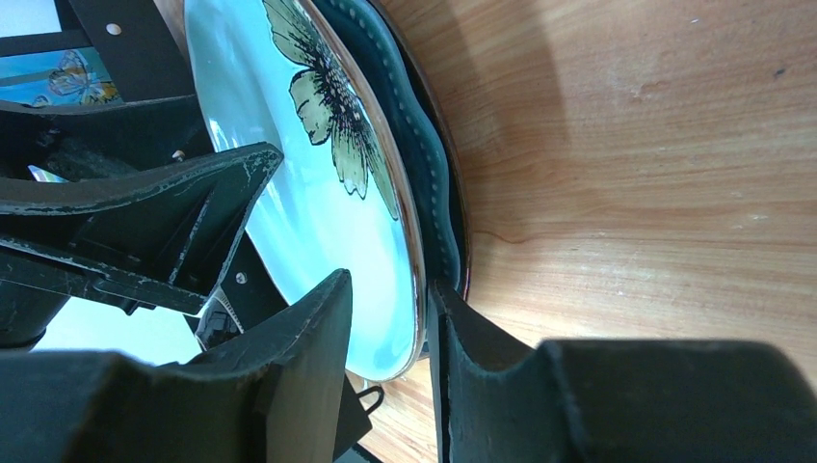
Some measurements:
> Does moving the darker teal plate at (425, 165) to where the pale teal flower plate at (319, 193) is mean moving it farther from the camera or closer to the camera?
farther
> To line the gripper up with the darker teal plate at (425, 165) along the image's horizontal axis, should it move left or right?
right
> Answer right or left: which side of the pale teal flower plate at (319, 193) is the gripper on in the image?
right
